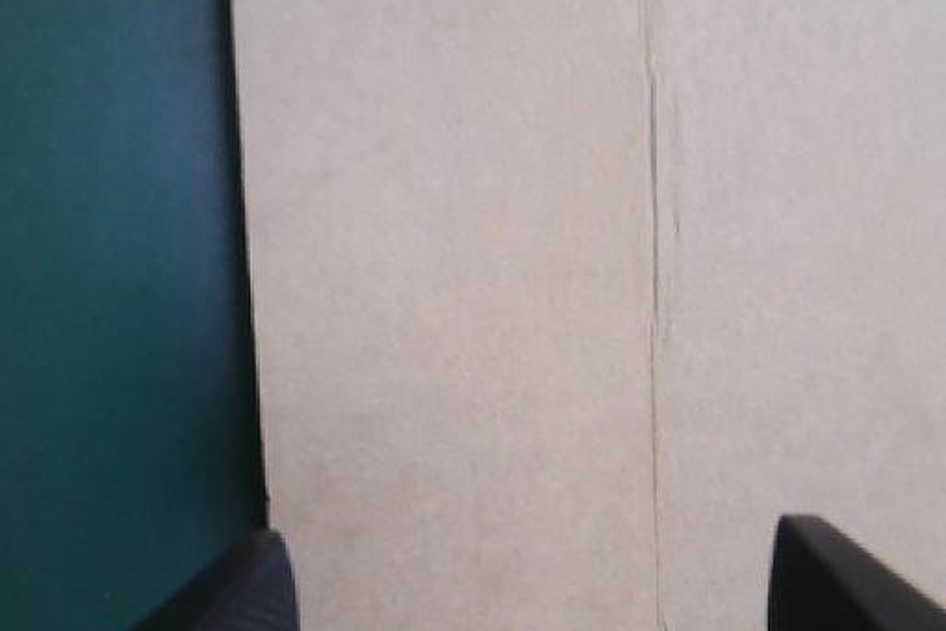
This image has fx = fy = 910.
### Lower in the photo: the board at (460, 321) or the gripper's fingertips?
In the photo, the gripper's fingertips appear lower than the board at (460, 321).

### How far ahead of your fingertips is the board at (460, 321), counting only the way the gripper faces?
Approximately 11 centimeters.

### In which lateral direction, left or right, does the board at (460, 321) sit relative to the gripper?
I'm going with left.

